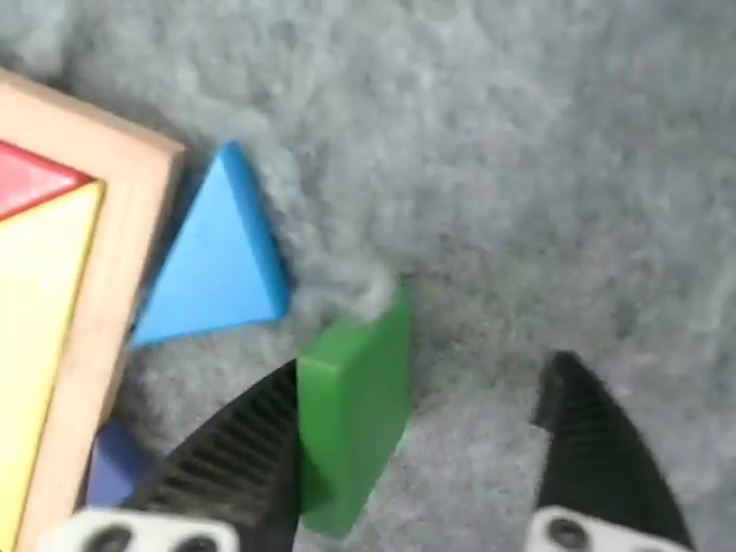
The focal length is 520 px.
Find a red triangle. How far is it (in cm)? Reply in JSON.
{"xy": [31, 178], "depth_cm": 9.1}
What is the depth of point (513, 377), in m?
0.119
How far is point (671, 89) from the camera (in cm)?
9.7
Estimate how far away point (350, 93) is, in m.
0.097
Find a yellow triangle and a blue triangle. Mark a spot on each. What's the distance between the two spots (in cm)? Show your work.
Yellow triangle: at (44, 240), depth ≈ 9.6 cm
Blue triangle: at (221, 278), depth ≈ 9.9 cm
Difference across the image ≈ 3.2 cm
Depth difference = 9.9 - 9.6 = 0.3 cm
Straight-line distance = sqrt(difference across the image^2 + depth difference^2) = sqrt(3.2^2 + 0.3^2) = 3.2 cm
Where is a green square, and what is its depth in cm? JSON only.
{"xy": [353, 370], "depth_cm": 9.4}
